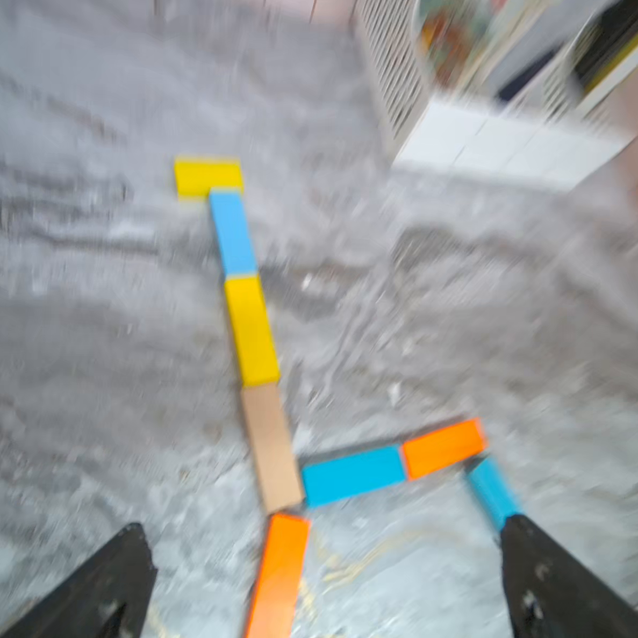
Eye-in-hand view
I'm curious how wide the tan block seen at 279,480 is.
A) 4.2 cm B) 2.9 cm
B)

The blue block seen at 351,475: how long?
A) 8.6 cm B) 1.7 cm C) 5.0 cm D) 2.9 cm
A)

From where this photo was taken, how far away is the orange block seen at 451,444?
A) 23.0 cm B) 47.3 cm C) 33.0 cm D) 16.1 cm
C)

